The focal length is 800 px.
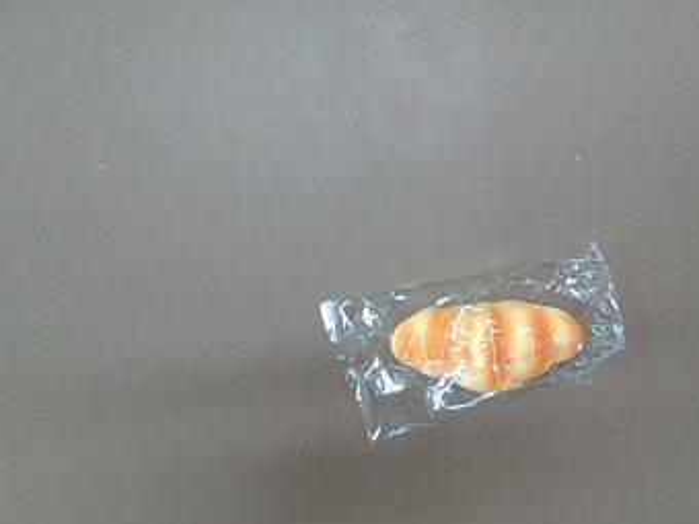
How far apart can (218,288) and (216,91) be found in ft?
0.449

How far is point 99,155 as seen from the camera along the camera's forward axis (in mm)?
563

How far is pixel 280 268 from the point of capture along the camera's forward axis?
22.38 inches

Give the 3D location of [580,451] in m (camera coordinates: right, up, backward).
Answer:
(0.171, -0.140, -0.577)

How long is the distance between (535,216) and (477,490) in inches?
8.08

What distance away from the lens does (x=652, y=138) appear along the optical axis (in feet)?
1.803

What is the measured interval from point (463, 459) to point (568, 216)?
192 millimetres

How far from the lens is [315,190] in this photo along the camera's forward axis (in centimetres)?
56.1

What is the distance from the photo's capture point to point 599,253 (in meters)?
0.560

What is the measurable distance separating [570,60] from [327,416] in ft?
1.000

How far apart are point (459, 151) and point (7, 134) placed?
0.312m

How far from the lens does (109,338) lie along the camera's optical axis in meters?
0.578

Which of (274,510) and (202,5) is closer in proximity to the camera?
(202,5)

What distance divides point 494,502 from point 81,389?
311mm

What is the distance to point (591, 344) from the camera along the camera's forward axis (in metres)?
0.567

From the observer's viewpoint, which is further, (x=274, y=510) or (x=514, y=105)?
(x=274, y=510)

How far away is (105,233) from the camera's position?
570 mm

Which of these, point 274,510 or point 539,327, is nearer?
point 539,327

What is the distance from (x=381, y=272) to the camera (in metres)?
0.566

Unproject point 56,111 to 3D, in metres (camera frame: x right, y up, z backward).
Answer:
(-0.200, 0.103, -0.560)

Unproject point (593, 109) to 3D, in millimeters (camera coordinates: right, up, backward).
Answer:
(170, 106, -549)
